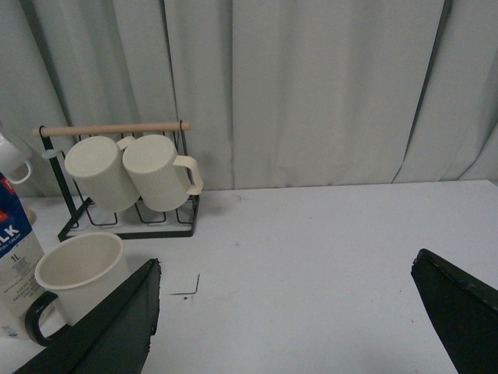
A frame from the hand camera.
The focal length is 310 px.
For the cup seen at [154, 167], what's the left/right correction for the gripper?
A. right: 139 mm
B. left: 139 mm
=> B
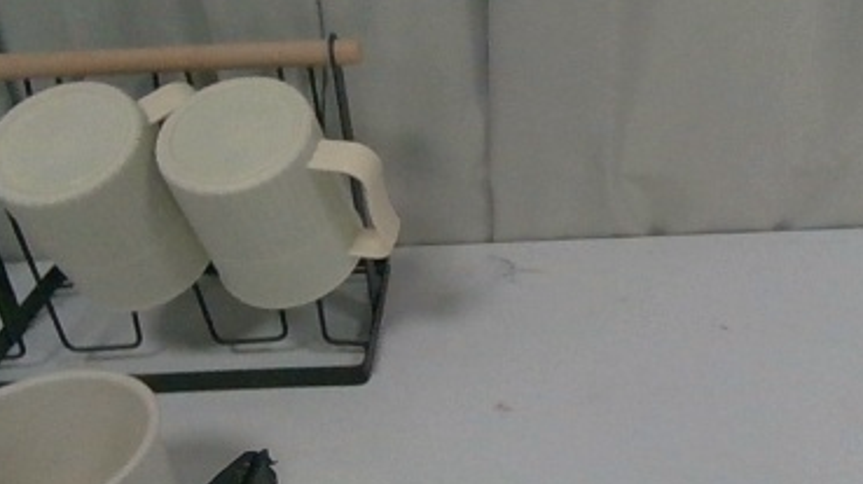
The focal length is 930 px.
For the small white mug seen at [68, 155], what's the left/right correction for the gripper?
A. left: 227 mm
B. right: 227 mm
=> A
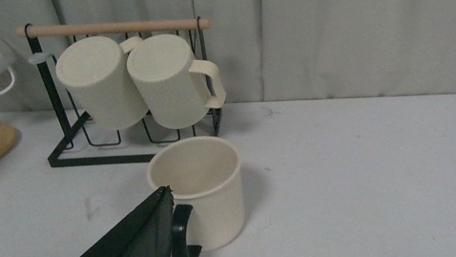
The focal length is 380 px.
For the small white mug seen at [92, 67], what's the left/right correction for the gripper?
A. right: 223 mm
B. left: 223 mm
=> B
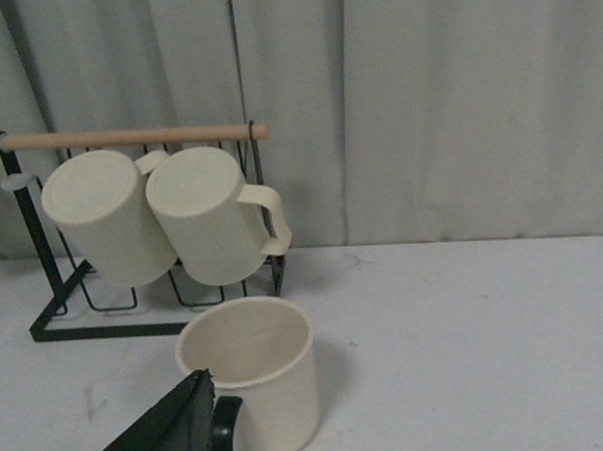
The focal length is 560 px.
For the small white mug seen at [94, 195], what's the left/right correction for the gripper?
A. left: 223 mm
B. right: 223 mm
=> A
